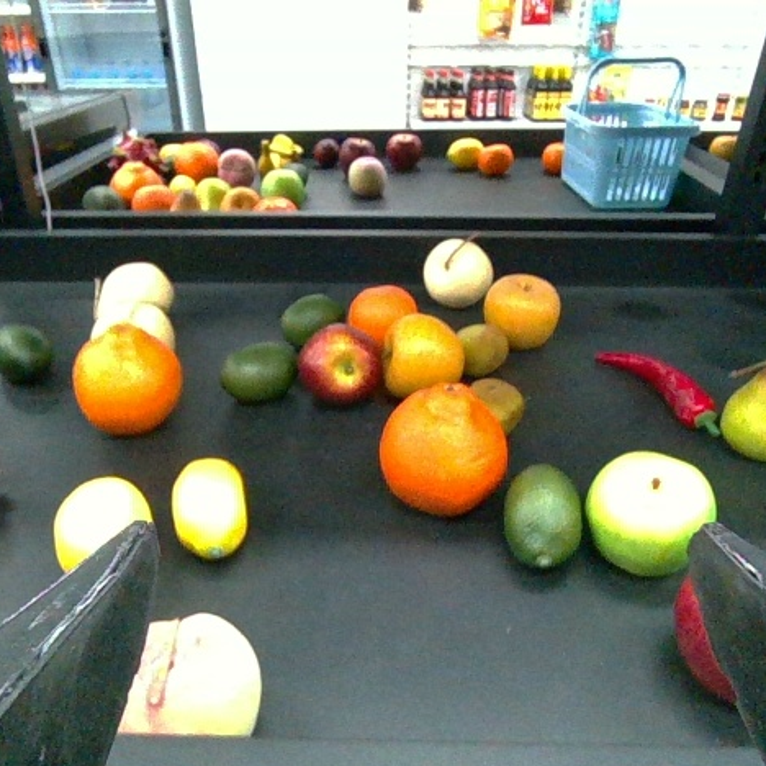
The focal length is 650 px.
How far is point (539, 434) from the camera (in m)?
0.641
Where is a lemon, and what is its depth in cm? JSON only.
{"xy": [211, 504], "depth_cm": 48.4}
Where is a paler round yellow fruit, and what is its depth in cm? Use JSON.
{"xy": [97, 521], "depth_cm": 45.2}
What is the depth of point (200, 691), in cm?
33.6
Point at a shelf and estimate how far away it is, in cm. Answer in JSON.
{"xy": [498, 657], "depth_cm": 42.4}
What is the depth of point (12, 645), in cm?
7.1
